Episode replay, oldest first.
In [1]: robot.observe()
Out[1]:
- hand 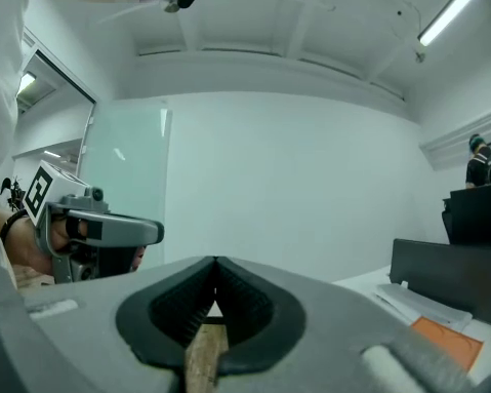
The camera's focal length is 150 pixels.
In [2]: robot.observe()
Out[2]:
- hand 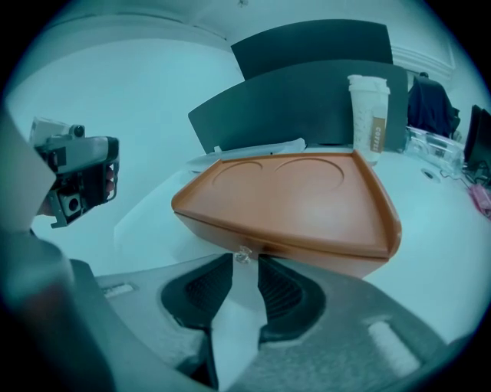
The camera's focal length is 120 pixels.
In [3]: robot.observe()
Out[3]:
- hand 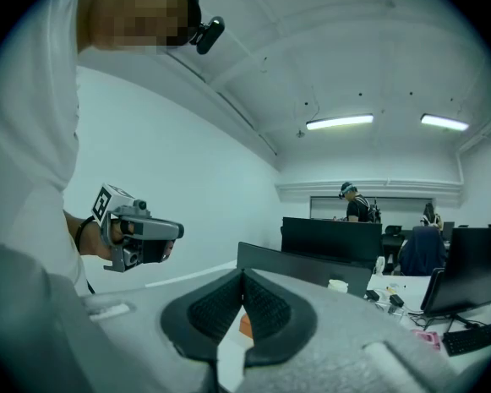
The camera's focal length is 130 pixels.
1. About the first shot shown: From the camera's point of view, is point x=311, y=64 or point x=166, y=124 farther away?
point x=311, y=64
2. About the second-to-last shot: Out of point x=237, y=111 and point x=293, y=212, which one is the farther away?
point x=237, y=111
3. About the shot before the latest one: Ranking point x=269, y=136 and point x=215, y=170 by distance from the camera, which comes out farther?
point x=269, y=136
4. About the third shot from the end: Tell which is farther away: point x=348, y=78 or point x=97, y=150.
point x=348, y=78
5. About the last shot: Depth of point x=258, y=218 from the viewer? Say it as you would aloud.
two hundred eighty centimetres
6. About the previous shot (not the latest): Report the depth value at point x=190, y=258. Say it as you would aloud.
eighteen centimetres
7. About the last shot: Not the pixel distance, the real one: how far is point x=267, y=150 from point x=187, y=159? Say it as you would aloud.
two hundred seventy-four centimetres
